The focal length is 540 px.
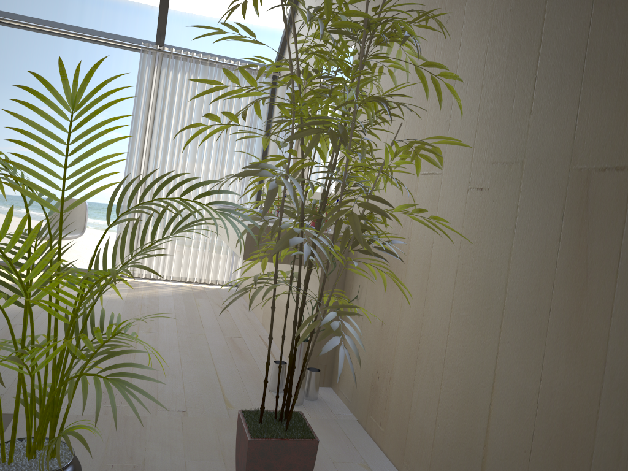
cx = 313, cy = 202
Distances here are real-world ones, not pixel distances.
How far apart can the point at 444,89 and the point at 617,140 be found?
865mm

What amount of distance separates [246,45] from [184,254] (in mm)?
11181

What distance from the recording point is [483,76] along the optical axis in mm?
1767

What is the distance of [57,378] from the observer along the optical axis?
141 centimetres

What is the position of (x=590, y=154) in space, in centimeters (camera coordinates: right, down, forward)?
(65, -11, 128)

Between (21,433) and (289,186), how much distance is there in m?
1.40

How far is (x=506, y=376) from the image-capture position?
147 centimetres

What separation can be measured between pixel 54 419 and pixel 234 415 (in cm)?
102

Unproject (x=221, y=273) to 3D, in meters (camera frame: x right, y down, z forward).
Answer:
(-0.86, 0.66, 5.08)

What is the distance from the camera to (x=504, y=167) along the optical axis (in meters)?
1.60

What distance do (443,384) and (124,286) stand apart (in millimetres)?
3413

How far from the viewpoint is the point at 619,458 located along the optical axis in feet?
3.61

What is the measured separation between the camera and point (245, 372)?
2798 mm

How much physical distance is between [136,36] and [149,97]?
35.7ft

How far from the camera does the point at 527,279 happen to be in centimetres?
144

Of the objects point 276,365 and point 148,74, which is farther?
point 148,74

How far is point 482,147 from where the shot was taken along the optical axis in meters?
1.72

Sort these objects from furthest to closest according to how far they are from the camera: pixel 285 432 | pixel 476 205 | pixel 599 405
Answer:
pixel 476 205, pixel 285 432, pixel 599 405

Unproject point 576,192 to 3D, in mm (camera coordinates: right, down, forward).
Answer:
(633, -24, 1309)

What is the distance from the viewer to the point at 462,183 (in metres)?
1.81

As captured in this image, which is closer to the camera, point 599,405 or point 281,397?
point 599,405

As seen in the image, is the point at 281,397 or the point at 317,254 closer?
the point at 317,254

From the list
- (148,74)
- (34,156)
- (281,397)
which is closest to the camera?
(281,397)
